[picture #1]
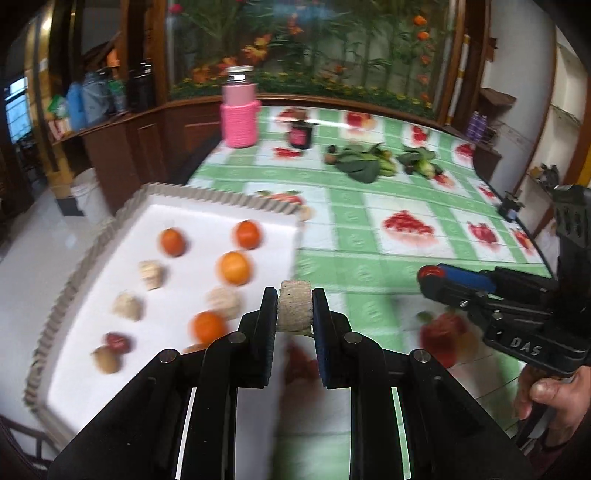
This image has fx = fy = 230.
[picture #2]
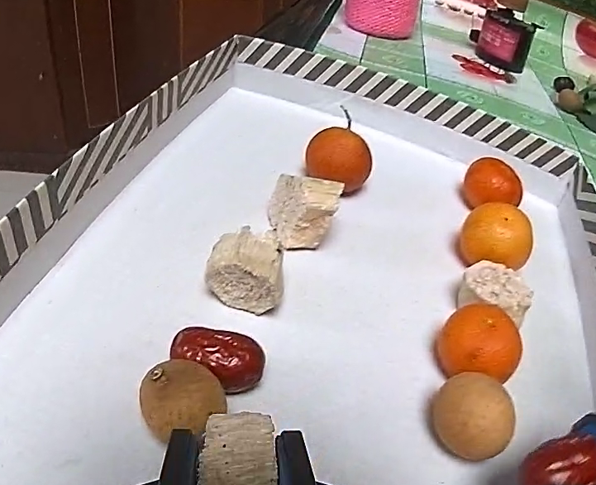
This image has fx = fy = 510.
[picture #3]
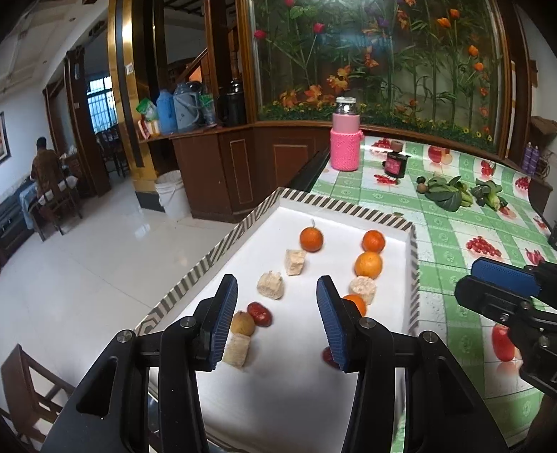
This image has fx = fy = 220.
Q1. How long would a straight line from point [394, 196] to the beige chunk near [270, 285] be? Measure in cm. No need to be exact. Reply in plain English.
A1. Straight-line distance, point [394, 196] to the beige chunk near [270, 285]: 35 centimetres.

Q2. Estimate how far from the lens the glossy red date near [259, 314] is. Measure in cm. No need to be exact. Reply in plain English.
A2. The glossy red date near [259, 314] has a depth from the camera of 19 centimetres.

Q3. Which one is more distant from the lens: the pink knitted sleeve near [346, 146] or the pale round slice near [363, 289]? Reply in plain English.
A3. For the pink knitted sleeve near [346, 146] versus the pale round slice near [363, 289], the deeper object is the pink knitted sleeve.

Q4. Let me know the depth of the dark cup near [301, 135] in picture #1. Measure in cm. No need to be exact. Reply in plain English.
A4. The camera sees the dark cup near [301, 135] in picture #1 at a depth of 46 centimetres.

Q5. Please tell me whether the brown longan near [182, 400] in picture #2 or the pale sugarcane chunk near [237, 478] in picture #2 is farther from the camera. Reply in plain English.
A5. For the brown longan near [182, 400] in picture #2 versus the pale sugarcane chunk near [237, 478] in picture #2, the deeper object is the brown longan.

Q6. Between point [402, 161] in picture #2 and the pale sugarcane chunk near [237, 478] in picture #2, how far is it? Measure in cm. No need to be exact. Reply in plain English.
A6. distance from the pale sugarcane chunk near [237, 478] in picture #2 to point [402, 161] in picture #2 is roughly 22 centimetres

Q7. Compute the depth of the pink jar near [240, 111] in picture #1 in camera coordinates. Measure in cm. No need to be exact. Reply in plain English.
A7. The camera's distance to the pink jar near [240, 111] in picture #1 comes out to 40 centimetres.

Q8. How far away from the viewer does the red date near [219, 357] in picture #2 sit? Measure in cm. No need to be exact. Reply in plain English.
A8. The red date near [219, 357] in picture #2 lies at roughly 14 centimetres from the camera.

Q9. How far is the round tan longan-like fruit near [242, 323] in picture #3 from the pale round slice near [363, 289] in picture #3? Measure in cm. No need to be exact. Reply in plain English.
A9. Taking depth into account, the round tan longan-like fruit near [242, 323] in picture #3 and the pale round slice near [363, 289] in picture #3 are 13 centimetres apart.

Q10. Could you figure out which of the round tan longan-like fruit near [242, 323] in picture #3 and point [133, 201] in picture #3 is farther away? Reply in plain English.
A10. Comparing the round tan longan-like fruit near [242, 323] in picture #3 with point [133, 201] in picture #3, the object at greater depth is point [133, 201] in picture #3.

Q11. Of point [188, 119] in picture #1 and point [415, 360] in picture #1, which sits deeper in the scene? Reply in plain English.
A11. As for point [188, 119] in picture #1 and point [415, 360] in picture #1, the farther away is point [188, 119] in picture #1.

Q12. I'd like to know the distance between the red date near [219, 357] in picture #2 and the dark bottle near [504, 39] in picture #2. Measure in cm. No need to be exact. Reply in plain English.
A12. The distance of the red date near [219, 357] in picture #2 from the dark bottle near [504, 39] in picture #2 is about 49 centimetres.

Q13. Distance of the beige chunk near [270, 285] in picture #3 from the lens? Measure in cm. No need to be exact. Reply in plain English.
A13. The camera sees the beige chunk near [270, 285] in picture #3 at a depth of 21 centimetres.

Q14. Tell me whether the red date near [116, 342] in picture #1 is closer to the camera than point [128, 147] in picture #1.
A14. Yes.

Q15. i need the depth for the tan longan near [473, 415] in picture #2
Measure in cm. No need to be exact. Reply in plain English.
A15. The scene depth at the tan longan near [473, 415] in picture #2 is 14 centimetres.

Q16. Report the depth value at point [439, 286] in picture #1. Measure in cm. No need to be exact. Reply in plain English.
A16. From where the picture was taken, point [439, 286] in picture #1 is about 14 centimetres away.

